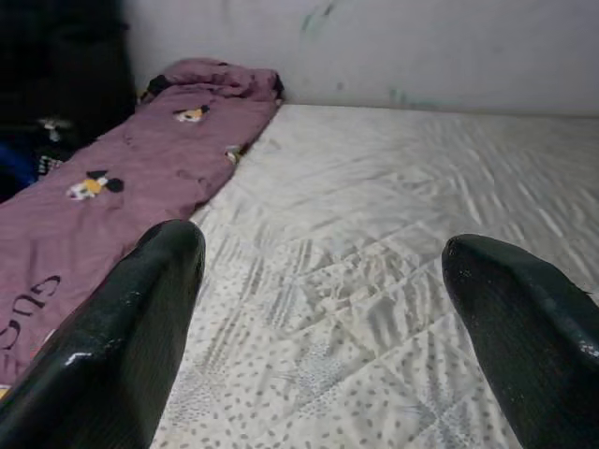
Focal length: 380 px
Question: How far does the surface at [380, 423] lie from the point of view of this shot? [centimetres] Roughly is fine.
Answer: Roughly 43 centimetres.

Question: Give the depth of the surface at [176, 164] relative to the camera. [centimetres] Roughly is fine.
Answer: Roughly 91 centimetres.

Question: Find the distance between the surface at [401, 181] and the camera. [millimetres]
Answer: Roughly 885 millimetres.

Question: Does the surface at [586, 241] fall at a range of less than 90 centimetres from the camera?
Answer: Yes.

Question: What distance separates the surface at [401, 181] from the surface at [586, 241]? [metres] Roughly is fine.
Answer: Roughly 0.38 metres.

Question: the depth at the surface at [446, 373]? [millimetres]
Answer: Roughly 479 millimetres.

